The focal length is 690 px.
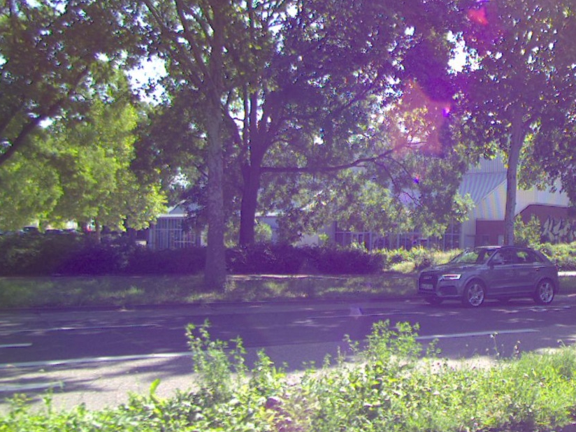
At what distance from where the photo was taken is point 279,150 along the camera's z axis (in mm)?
38003

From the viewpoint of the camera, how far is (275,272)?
24.1 m

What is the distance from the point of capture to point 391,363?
5947mm

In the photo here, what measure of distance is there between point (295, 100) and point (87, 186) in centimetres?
1388

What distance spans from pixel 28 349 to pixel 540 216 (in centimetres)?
3994

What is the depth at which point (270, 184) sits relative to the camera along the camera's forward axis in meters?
37.4

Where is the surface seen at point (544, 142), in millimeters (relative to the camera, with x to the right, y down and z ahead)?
(12208, -3394, 31525)

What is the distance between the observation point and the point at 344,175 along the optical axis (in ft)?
113

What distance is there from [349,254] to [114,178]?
70.0ft

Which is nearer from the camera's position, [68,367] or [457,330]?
[68,367]

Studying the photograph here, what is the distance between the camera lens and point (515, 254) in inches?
701

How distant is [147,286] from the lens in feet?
62.6

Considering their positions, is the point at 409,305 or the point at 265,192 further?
the point at 265,192

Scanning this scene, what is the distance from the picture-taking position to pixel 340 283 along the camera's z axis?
21.8 meters

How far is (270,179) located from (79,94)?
34.4 ft

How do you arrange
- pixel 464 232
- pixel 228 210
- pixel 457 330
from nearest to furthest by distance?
pixel 457 330
pixel 228 210
pixel 464 232

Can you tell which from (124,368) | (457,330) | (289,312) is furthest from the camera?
(289,312)

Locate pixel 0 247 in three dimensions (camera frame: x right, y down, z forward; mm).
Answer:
(-9623, 1067, 24925)

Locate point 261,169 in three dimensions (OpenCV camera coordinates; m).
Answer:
(-1.24, -2.24, 35.40)

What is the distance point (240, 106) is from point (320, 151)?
16.1 feet

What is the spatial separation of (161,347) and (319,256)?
20.0m

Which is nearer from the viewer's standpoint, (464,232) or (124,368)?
(124,368)

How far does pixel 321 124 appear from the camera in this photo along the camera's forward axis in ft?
91.5
